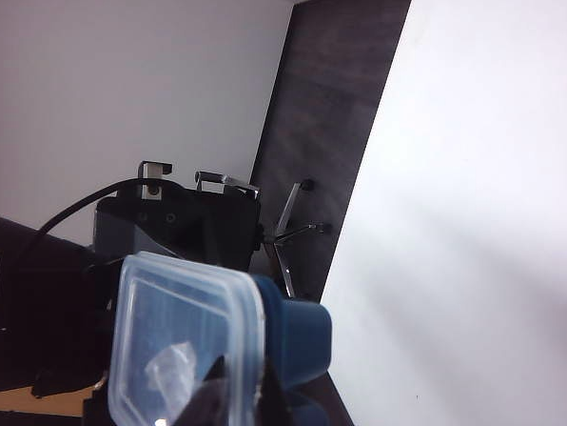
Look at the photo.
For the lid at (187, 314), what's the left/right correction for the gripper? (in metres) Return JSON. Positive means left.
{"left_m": 0.020}
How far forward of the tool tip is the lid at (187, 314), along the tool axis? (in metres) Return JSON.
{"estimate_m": 0.030}
